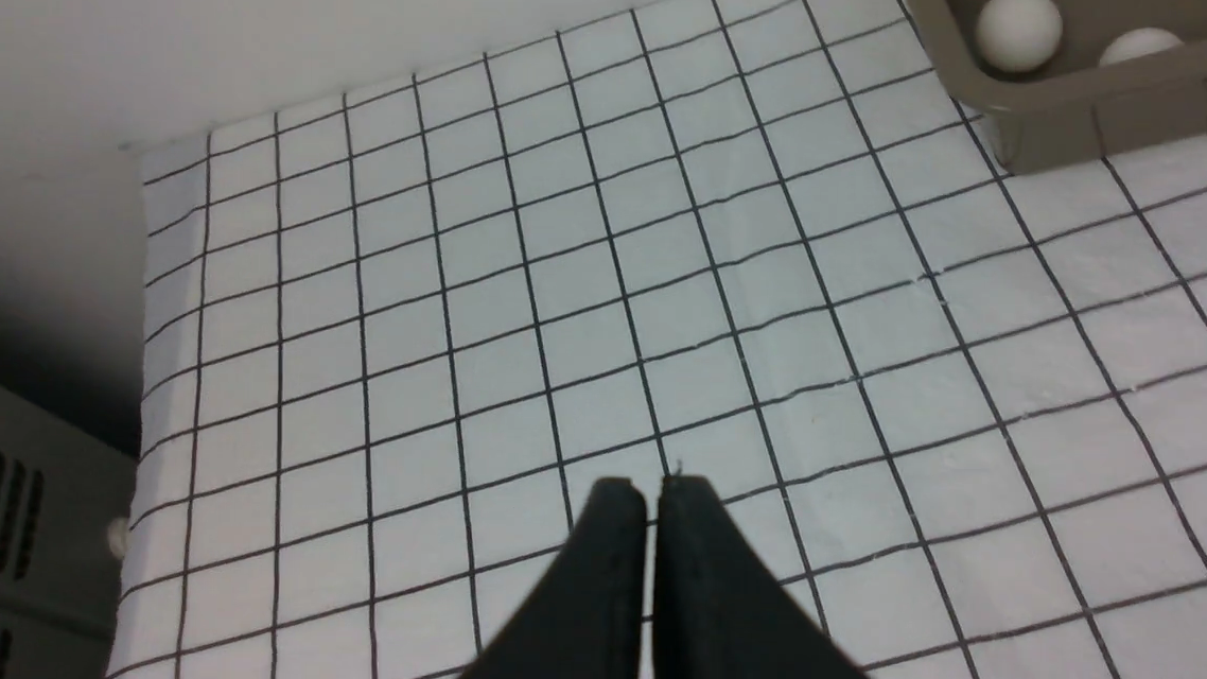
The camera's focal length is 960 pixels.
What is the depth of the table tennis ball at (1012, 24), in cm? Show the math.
True span ≈ 4.0 cm
Endpoints: (989, 1), (1047, 59)
Apparent span = √((1047 - 989)² + (59 - 1)²) = 82 px
Distance = focal length · true span / apparent span = 960 · 4.0 / 82 = 46.8 cm
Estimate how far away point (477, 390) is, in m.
0.470
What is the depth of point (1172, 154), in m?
0.437
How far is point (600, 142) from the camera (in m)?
0.526
